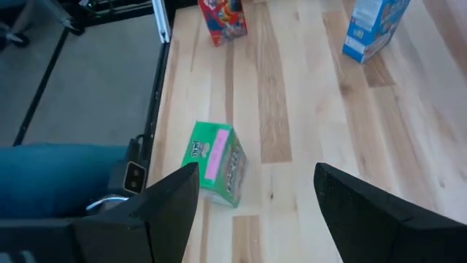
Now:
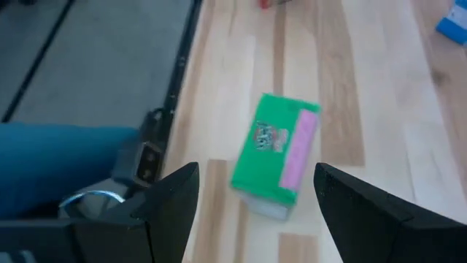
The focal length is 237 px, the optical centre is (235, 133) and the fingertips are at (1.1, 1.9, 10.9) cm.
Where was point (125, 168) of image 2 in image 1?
[116, 181]
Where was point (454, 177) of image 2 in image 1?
[354, 163]
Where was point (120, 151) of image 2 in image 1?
[112, 170]
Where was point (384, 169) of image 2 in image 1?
[306, 162]
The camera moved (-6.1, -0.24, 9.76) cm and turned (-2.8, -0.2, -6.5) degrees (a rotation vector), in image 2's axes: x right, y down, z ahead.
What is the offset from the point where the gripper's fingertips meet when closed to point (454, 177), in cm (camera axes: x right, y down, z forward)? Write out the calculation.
Match in image 1: (354, 163)
Lens distortion: small
With the camera's turn undone = (354, 163) rotated by (2.8, 0.2, 6.5) degrees = (351, 165)
Parallax in x = 351 − 454 = -103 px
Pixels from centre = 351 − 235 = 116 px
Depth = (focal length × move right − pixels from centre × move ahead) ÷ parallax = (237 × (-6.1) − 116 × 9.76) ÷ (-103) = (-1445.7 − 1132.16) ÷ (-103) = -2577.86 ÷ (-103) = 25.0 cm
Right of the camera ≈ 23.5 cm
Down from the camera ≈ 4.7 cm
Offset = (right, down, depth) − fingertips = (23.5, 4.7, 25.0) − (1.1, 1.9, 10.9) = (22.4, 2.8, 14.1) cm
Would the fingertips close on that exact spot? no
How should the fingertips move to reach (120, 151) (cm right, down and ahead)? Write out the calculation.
Match in image 1: (112, 170)
Lens distortion: small
With the camera's turn undone = (112, 170) rotated by (2.8, 0.2, 6.5) degrees = (111, 144)
Parallax in x = 111 − 120 = -9 px, too small to triangulate
Estimated depth ≈ 25.1 cm
Right of the camera = (x − centre x) × depth ÷ focal length = (120 − 235) × 25.1 ÷ 237 = -12.2 cm
Down from the camera = (y − centre y) × depth ÷ focal length = (151 − 133) × 25.1 ÷ 237 = 1.9 cm
Offset = (right, down, depth) − fingertips = (-12.2, 1.9, 25.1) − (1.1, 1.9, 10.9) = (-13.3, 0.0, 14.2) cm
Would the fingertips close on that exact spot? no
